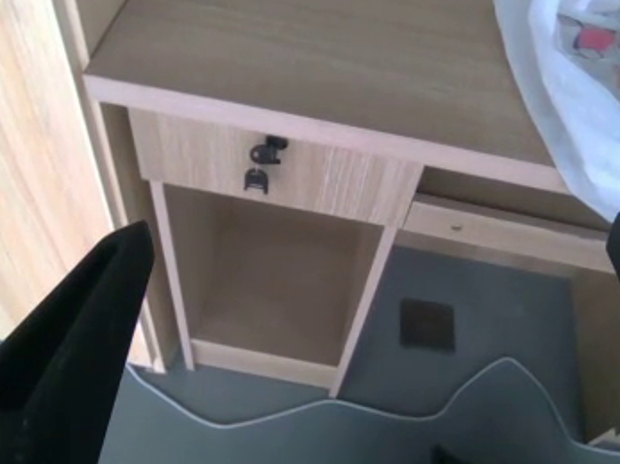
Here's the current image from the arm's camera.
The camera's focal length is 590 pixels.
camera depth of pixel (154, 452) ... 102.7 cm
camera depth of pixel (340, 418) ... 108.8 cm
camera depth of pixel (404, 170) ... 57.3 cm
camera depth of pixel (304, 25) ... 60.8 cm
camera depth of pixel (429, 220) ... 62.7 cm
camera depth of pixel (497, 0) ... 62.5 cm
